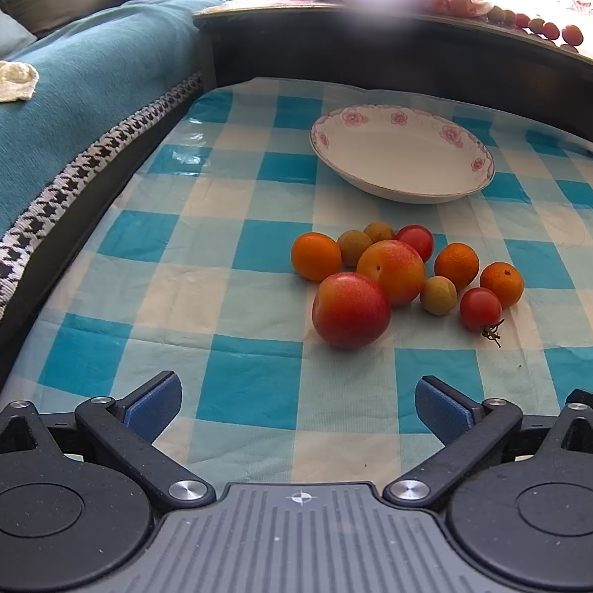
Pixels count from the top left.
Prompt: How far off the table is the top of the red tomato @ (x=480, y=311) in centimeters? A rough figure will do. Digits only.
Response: 2

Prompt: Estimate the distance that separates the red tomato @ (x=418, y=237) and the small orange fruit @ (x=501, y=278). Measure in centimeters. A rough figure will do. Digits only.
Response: 7

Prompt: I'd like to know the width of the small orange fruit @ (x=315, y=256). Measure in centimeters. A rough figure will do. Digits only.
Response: 3

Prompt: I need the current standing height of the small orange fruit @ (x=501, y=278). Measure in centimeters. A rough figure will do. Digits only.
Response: 2

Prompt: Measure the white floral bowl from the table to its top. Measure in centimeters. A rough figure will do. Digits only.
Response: 3

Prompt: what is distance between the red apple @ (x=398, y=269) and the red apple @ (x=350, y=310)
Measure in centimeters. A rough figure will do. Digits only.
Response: 5

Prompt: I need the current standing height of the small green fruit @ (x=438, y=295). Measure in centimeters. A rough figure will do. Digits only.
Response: 2

